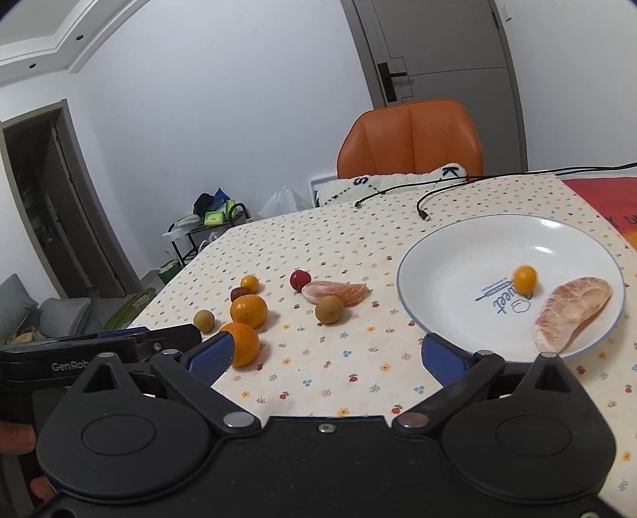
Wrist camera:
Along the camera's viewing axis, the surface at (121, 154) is 1993 millimeters out.
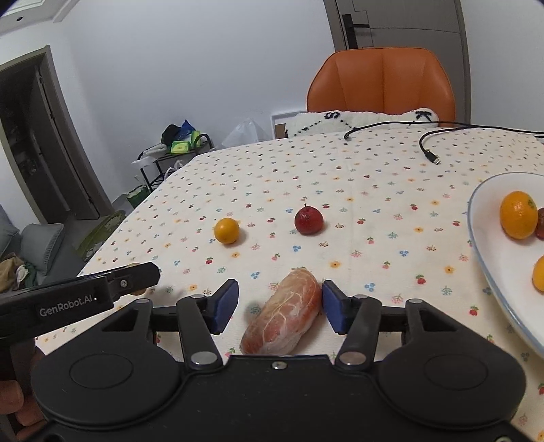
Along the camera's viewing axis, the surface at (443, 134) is 347 millimeters out.
